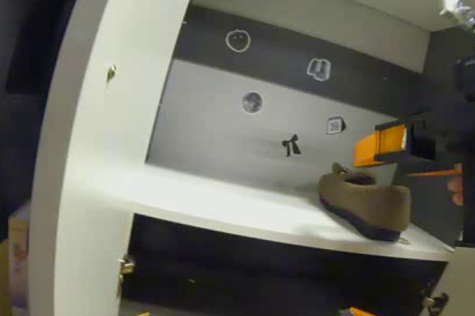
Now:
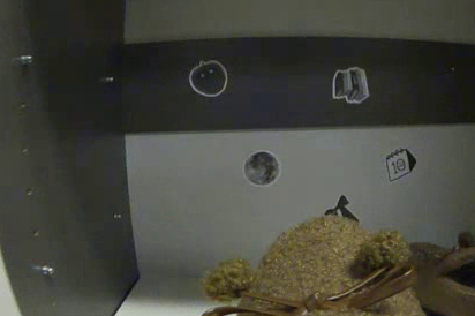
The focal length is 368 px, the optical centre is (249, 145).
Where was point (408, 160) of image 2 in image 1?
[341, 125]
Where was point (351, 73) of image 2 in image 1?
[321, 62]
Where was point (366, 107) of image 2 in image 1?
[324, 85]
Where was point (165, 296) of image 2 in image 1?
[169, 167]
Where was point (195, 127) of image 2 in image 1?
[221, 67]
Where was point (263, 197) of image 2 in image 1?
[247, 121]
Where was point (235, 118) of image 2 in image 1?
[246, 69]
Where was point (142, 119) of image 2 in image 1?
[189, 51]
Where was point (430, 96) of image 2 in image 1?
[365, 89]
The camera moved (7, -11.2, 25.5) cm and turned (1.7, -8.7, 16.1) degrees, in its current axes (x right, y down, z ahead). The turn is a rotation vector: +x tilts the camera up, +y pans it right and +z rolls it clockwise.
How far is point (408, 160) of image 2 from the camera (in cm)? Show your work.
Match in image 1: (341, 125)
Lens distortion: too large to triangulate
Depth ≈ 42.5 cm
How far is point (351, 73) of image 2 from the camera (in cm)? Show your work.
Match in image 1: (321, 62)
Lens distortion: too large to triangulate
Depth ≈ 41.3 cm
